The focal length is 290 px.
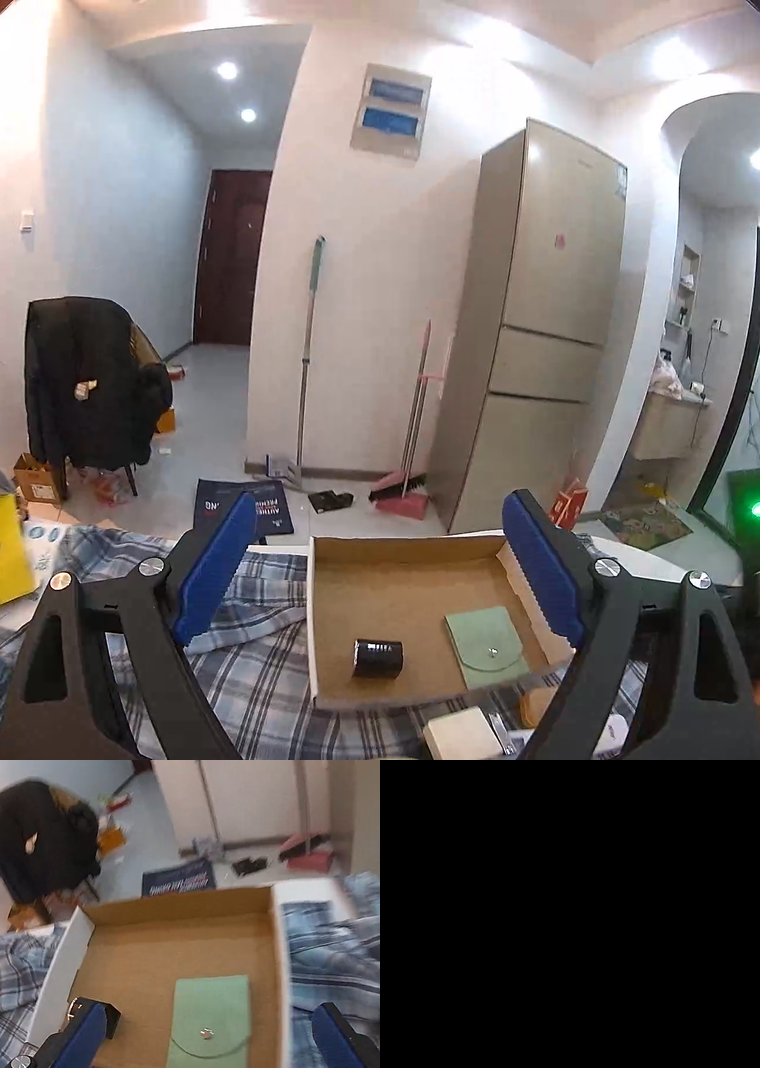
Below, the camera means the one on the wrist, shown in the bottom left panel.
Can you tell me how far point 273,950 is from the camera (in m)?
0.271

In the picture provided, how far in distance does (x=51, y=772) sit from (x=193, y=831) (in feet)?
5.635

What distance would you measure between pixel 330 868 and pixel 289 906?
130.5cm

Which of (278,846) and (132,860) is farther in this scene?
(132,860)

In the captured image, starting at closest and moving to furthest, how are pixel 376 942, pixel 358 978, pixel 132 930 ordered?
pixel 358 978 < pixel 376 942 < pixel 132 930

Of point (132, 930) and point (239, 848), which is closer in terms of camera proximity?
point (132, 930)

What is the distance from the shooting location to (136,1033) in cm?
25.2

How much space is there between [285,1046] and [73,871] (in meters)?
1.463

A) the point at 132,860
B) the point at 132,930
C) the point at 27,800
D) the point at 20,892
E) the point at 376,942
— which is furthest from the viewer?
the point at 132,860

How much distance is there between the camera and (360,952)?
22.7 cm

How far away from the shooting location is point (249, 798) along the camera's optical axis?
1483 mm

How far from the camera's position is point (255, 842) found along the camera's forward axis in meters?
1.679

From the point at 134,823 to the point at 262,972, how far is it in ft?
8.273

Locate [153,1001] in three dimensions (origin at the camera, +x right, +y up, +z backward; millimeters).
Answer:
(-36, -87, -272)

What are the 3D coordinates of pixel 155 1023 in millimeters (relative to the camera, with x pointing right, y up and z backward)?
(-34, -103, -255)

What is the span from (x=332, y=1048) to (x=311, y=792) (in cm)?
160.1

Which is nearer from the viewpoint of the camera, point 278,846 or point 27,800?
point 27,800

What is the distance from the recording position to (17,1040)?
27.9 cm

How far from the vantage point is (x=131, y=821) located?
8.488ft

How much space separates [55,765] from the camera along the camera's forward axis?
2.325m

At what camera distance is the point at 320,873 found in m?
1.413

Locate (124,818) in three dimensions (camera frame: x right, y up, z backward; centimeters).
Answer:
(-67.7, 97.3, -272.6)

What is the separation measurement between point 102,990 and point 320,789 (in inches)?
60.32
